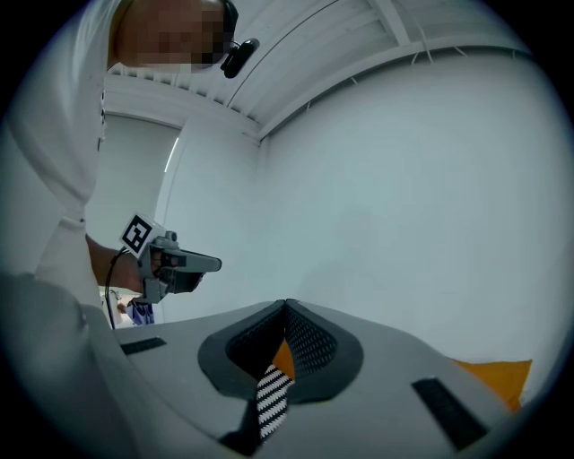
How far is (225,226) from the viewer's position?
135.4 cm

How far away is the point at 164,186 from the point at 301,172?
1284 mm

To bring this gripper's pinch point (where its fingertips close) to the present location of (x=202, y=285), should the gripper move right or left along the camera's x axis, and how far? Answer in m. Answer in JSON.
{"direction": "left", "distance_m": 0.814}

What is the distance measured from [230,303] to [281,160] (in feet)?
5.472

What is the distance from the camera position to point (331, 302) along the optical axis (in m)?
0.810

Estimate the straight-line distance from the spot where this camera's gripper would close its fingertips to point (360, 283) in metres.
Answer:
0.782

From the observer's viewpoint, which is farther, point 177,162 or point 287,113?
point 287,113

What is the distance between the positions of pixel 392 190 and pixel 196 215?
1562 millimetres

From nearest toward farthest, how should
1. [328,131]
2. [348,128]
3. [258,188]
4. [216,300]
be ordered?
[348,128], [328,131], [216,300], [258,188]

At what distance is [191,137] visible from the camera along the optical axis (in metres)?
1.110

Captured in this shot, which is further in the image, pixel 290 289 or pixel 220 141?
pixel 220 141

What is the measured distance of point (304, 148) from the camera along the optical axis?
119.2 cm

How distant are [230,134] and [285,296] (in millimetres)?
1931

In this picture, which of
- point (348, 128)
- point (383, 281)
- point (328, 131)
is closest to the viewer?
point (383, 281)

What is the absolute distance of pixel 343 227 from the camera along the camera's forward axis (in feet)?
2.747

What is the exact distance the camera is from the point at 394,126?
618 millimetres

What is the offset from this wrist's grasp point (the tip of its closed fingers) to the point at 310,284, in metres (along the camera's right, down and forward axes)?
(0.183, 0.340, 0.841)

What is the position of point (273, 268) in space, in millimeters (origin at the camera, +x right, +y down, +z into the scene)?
(-120, 351, 1241)

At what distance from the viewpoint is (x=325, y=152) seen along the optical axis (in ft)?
3.337

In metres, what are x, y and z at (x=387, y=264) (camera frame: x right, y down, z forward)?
(0.538, 0.175, 0.613)

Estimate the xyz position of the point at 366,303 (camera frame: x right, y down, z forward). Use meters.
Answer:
(0.454, 0.413, 0.654)

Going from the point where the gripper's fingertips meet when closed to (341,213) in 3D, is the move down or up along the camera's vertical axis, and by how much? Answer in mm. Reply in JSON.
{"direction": "up", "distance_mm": 169}

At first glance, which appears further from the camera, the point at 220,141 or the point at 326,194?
the point at 220,141

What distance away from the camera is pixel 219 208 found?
131.9cm

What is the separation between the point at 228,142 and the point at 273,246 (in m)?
1.361

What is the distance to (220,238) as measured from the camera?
130.7cm

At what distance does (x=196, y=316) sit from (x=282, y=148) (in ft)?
6.674
